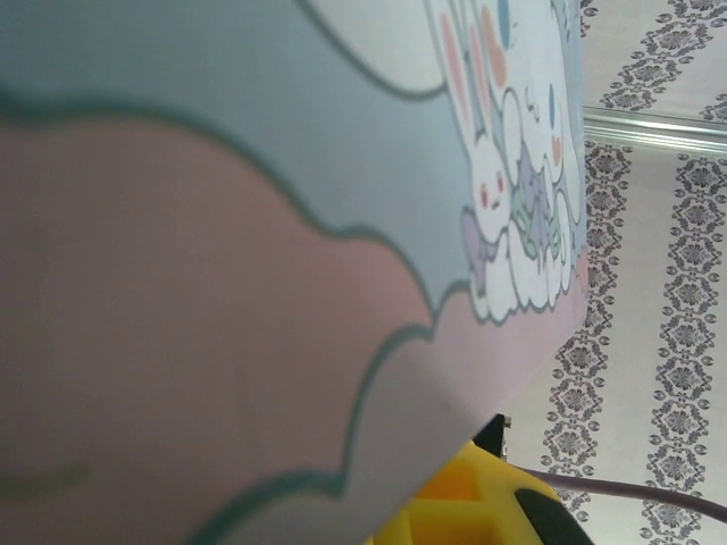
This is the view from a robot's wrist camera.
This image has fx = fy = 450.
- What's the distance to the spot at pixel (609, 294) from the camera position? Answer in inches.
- About 25.3 in.
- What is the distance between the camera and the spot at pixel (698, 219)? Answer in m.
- It's about 0.648 m away.
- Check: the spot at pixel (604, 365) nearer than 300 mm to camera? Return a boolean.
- false
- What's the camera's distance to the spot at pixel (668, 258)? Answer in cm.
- 64.3 cm from the camera.
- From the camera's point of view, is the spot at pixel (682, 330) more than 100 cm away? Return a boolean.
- false
